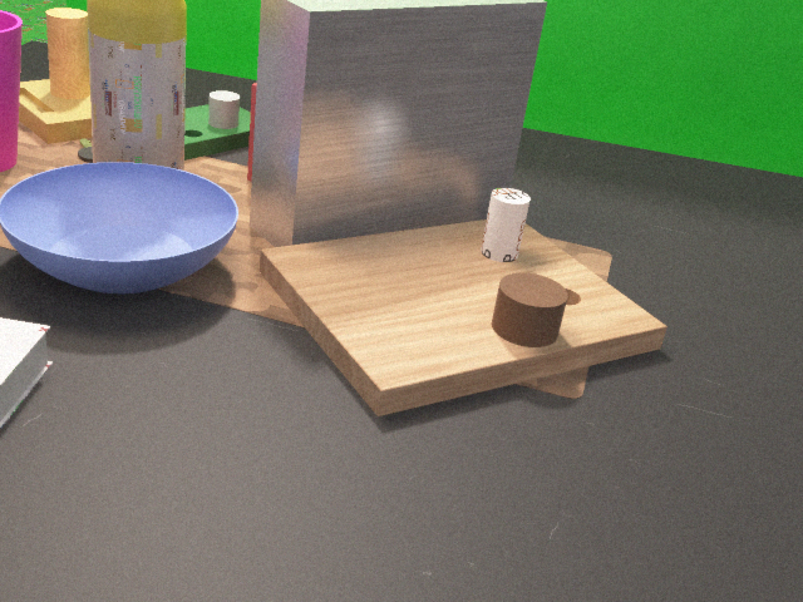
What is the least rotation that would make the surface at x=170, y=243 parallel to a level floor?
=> 0°
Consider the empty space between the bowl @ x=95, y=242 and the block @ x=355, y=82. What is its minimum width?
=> 0.030 m
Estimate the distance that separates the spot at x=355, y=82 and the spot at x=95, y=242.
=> 0.195 m
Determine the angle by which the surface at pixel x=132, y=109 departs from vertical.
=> 0°
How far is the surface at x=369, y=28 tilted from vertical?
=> 0°
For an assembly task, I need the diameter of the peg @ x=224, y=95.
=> 0.025 m
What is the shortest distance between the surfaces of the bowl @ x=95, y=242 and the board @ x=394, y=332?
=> 0.022 m
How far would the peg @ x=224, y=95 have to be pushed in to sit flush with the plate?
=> 0.024 m
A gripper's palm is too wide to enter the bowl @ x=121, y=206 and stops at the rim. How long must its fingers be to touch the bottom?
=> 0.034 m
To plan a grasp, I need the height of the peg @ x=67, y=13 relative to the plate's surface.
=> 0.067 m
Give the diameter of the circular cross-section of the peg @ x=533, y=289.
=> 0.040 m
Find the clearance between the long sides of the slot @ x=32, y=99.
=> 0.011 m
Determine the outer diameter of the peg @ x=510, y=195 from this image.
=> 0.025 m
